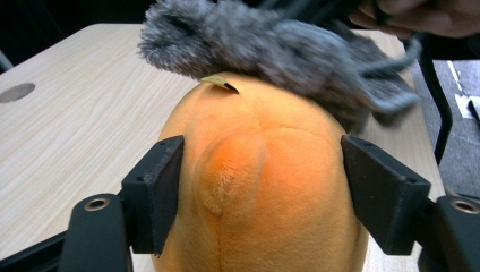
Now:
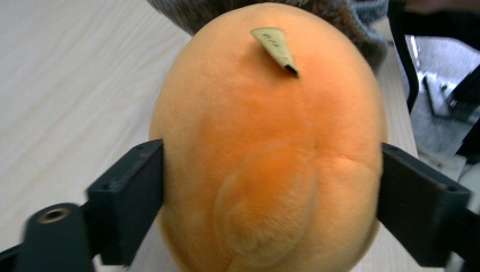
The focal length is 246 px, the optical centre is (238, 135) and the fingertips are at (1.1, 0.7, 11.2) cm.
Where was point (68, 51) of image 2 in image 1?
[98, 118]
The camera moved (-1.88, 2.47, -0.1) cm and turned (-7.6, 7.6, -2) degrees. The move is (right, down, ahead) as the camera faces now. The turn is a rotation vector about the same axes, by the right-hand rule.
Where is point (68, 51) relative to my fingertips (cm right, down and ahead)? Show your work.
Same point in image 1: (98, 118)
Lens distortion: small
Corrected for the turn = (98, 118) rotated by (7.6, -7.6, 2) degrees = (49, 75)
Disparity in y = 75 - 51 = 24 px
Pixels from centre = 75 - 135 = -60 px
Depth = (focal length * move down - pixels from centre * move ahead) / disparity = (246 * 2.47 - (-60) * (-0.1)) / 24 = (607.62 - 6) / 24 = 601.62 / 24 = 25.1 cm
Right of the camera: about -17.6 cm
Down from the camera: about -8.7 cm
Offset = (right, down, depth) - fingertips = (-17.6, -8.7, 25.1) - (1.1, 0.7, 11.2) = (-18.7, -9.4, 13.9) cm
Between the fingers? no
